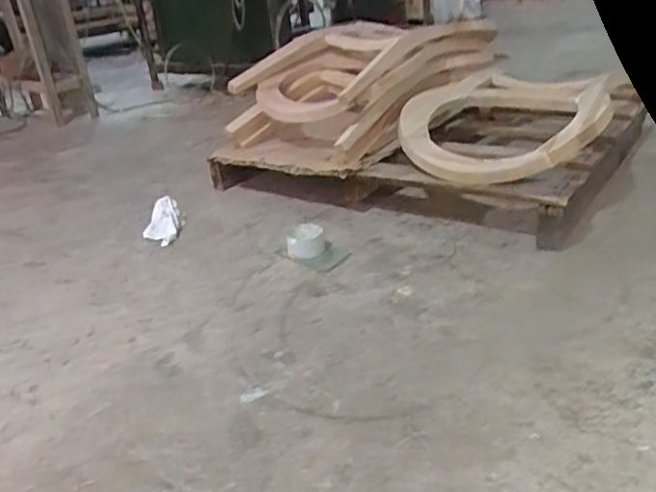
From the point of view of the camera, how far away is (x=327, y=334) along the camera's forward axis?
3.462ft

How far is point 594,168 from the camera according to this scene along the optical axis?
1.503m

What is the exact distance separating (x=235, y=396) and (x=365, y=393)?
20.0 cm

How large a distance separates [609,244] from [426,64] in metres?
0.859

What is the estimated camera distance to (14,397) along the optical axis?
96.1cm

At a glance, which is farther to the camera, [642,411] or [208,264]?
[208,264]

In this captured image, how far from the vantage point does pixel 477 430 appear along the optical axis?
810mm

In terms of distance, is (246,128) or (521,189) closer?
(521,189)

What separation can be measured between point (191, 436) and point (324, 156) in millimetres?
1078

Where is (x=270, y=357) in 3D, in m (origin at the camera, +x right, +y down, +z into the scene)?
(-0.098, 0.189, 1.012)

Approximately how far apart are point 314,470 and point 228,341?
14.37 inches

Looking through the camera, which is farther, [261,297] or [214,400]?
[261,297]

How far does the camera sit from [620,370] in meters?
0.906

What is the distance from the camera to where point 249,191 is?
181.4 cm

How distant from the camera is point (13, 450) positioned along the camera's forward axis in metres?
0.852

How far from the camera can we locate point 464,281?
3.991ft

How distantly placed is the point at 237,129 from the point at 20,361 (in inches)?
41.53

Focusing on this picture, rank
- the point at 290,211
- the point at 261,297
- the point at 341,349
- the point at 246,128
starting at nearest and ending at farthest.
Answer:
the point at 341,349 → the point at 261,297 → the point at 290,211 → the point at 246,128

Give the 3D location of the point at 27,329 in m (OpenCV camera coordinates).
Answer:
(-0.584, 0.162, 1.157)

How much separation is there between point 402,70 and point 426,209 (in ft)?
1.494

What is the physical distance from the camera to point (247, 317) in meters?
1.156

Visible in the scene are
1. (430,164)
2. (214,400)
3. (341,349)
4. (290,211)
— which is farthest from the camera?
(290,211)

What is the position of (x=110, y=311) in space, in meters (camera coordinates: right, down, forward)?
(-0.440, 0.132, 1.204)
